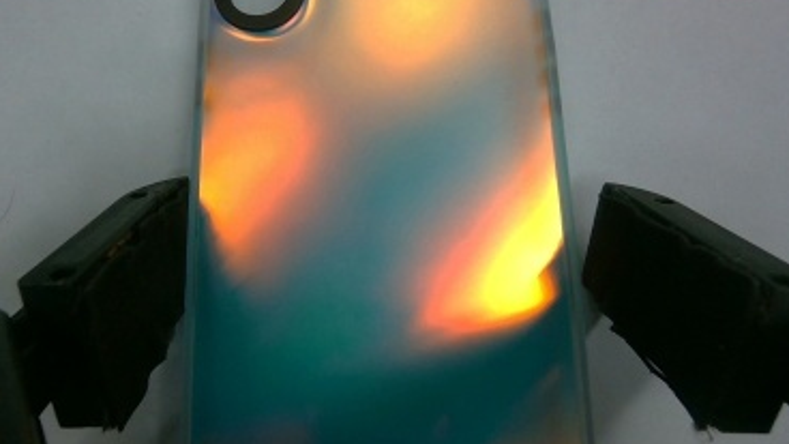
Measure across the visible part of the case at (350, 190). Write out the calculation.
Real size ≈ 7.1 cm
Endpoints: (198, 190), (564, 190)
Apparent size = 564 - 198 = 366 px
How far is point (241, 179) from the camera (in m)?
0.090
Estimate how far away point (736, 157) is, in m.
0.106
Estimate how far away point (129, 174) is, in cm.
10.4
